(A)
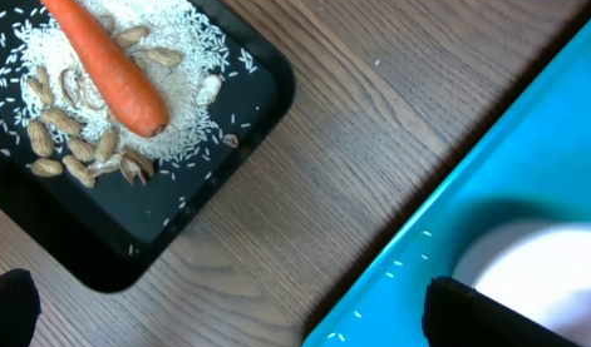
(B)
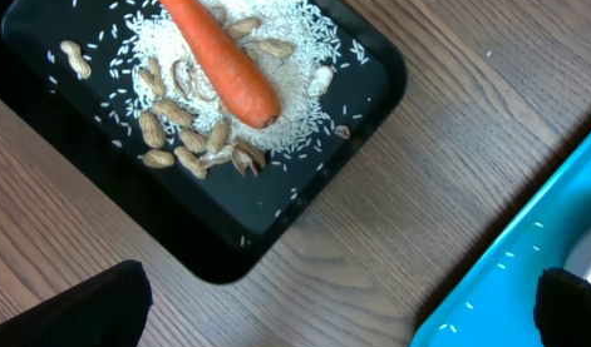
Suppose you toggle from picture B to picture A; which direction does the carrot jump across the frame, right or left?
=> Left.
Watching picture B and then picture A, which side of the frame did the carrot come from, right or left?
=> Right.
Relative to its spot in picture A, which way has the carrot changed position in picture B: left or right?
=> Right.
